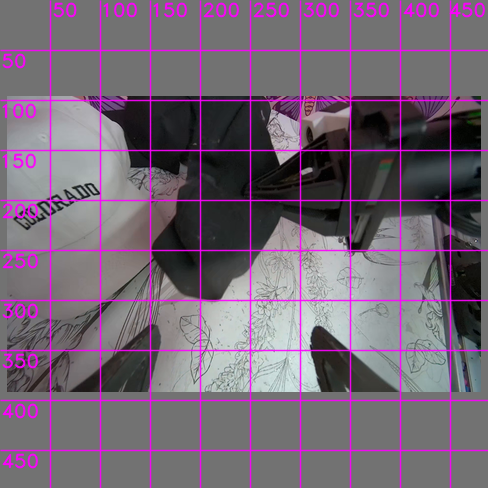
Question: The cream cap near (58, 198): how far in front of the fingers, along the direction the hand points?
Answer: about 112 mm

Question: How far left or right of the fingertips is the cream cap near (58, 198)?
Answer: 186 mm to the left

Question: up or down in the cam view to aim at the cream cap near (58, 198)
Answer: up

